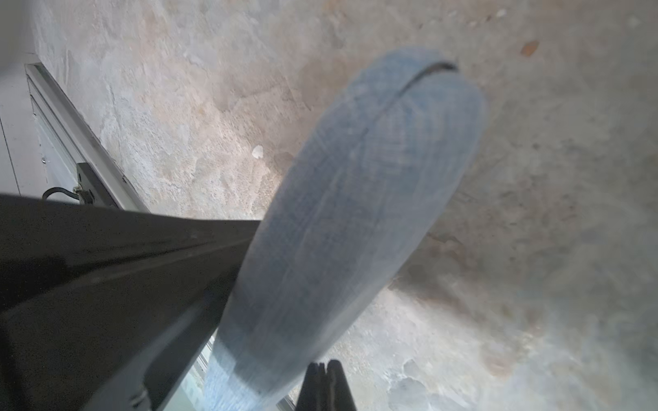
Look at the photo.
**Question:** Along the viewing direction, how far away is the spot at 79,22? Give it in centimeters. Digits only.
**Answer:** 27.7

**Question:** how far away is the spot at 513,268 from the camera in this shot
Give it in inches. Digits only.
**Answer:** 3.7

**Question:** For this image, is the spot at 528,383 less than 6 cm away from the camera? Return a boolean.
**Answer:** false

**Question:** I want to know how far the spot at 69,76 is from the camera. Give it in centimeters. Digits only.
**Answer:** 33.1

